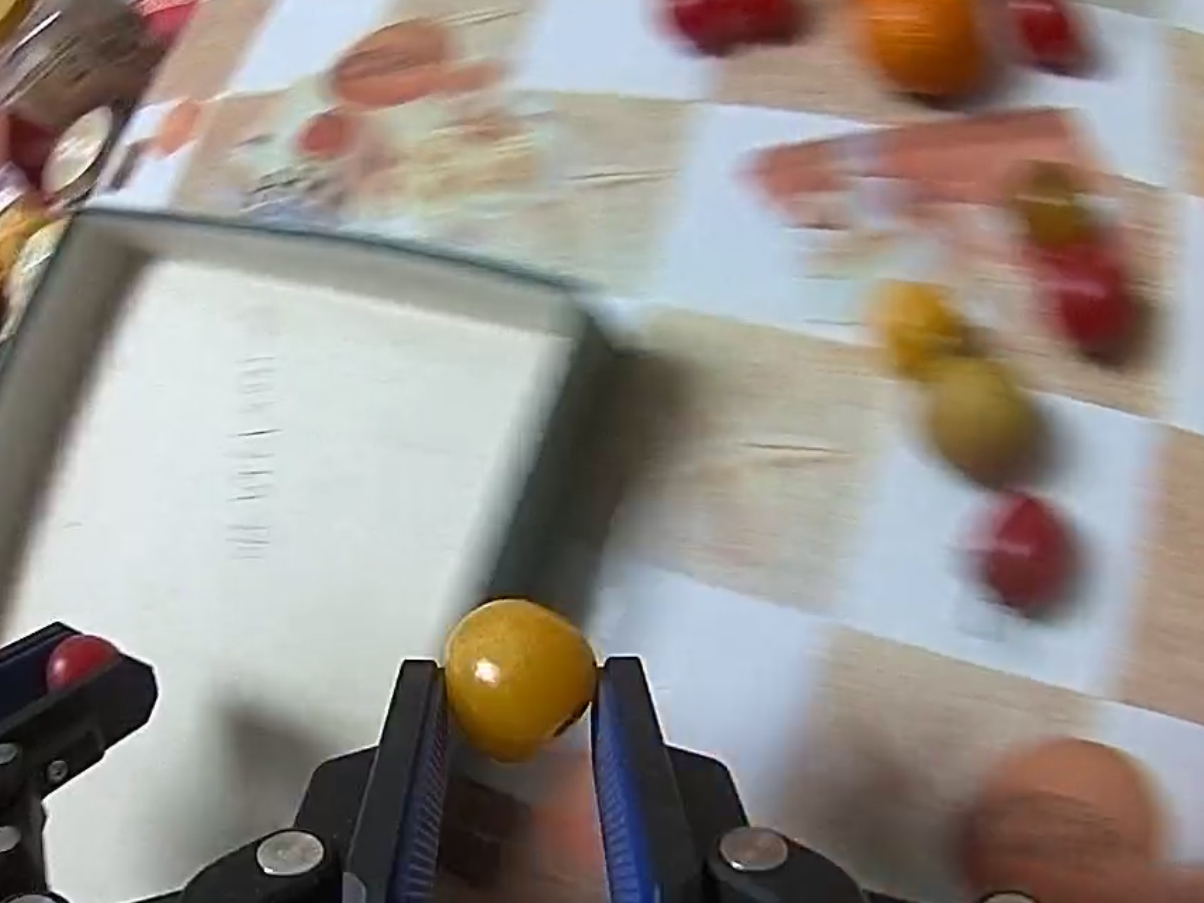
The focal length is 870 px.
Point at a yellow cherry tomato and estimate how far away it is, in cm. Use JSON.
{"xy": [516, 663], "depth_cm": 11.4}
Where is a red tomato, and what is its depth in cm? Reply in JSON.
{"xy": [1024, 549], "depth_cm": 14.8}
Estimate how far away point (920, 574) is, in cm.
17.2
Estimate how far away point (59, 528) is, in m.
0.278
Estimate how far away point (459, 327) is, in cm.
23.3
